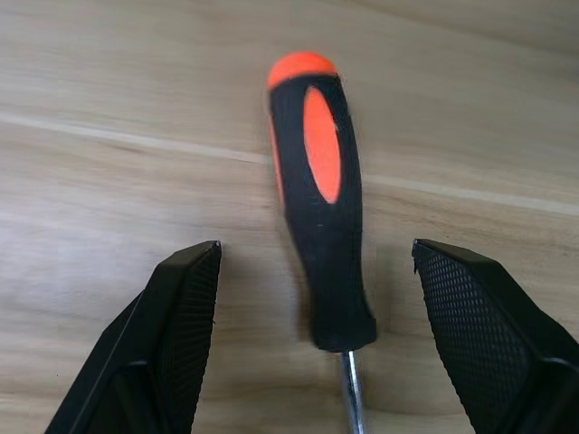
- Which is closest to the camera between pixel (x=30, y=58) and pixel (x=450, y=251)?
- Pixel (x=450, y=251)
- Between pixel (x=492, y=223) and pixel (x=278, y=138), which is at greater depth?
- Pixel (x=492, y=223)
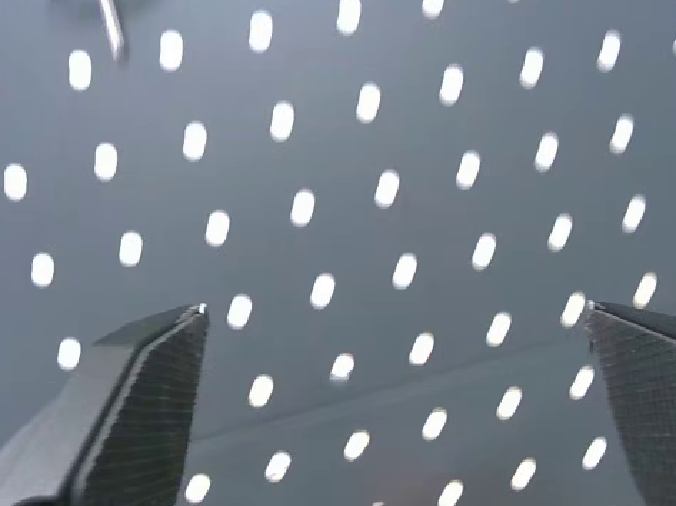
- Which is closest to the camera between pixel (x=175, y=320) and pixel (x=408, y=249)?
- Pixel (x=175, y=320)
